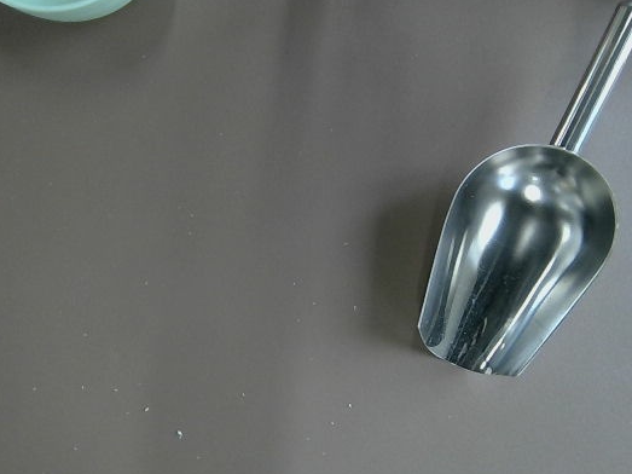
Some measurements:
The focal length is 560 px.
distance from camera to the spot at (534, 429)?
Around 359 mm
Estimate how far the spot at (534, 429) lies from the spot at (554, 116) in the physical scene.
Around 206 mm
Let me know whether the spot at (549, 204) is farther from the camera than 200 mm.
Yes
